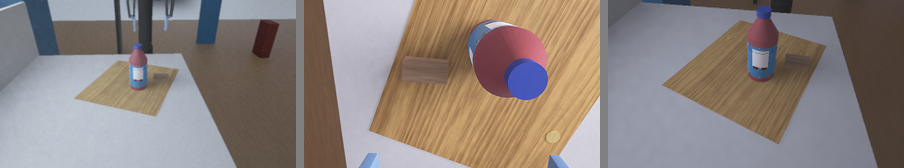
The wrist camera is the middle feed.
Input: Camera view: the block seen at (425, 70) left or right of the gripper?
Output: Left
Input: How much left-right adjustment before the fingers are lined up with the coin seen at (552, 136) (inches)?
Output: Right: 6.4in
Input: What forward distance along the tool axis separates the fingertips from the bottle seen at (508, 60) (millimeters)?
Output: About 61mm
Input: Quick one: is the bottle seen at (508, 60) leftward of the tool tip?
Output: No
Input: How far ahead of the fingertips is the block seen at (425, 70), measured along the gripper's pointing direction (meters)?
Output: About 0.186m
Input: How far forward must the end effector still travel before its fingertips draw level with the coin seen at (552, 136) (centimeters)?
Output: About 21.4cm
